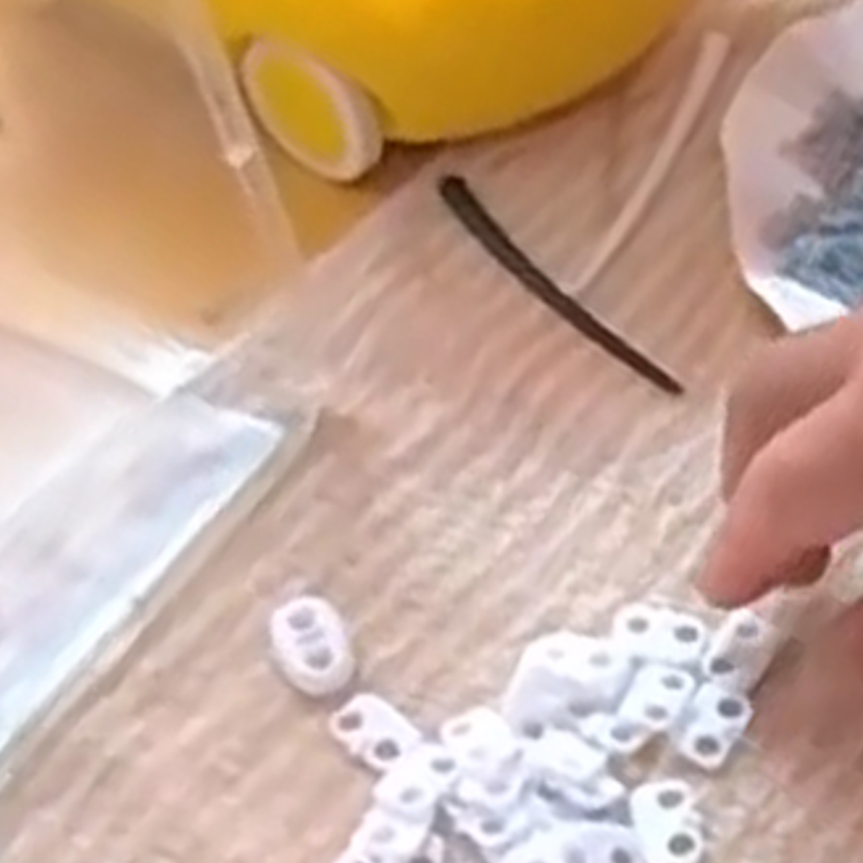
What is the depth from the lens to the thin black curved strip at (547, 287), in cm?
49.7
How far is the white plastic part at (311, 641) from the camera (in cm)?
43.6
